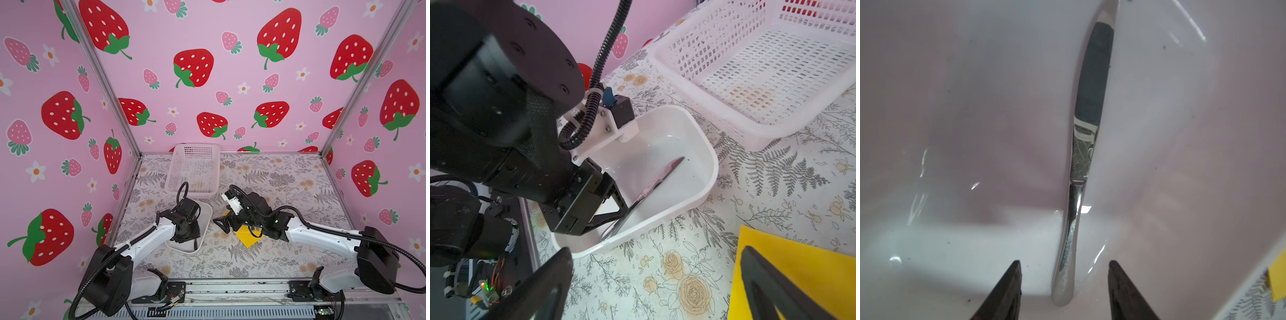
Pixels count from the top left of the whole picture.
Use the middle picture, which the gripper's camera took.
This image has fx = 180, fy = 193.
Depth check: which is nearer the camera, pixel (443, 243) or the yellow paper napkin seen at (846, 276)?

yellow paper napkin seen at (846, 276)

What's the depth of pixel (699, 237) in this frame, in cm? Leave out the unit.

24.5

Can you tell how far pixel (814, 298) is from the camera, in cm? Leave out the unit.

17.8

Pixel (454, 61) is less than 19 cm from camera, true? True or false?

true

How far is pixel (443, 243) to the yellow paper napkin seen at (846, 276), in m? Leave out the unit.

0.470

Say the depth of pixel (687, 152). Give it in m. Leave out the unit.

0.311

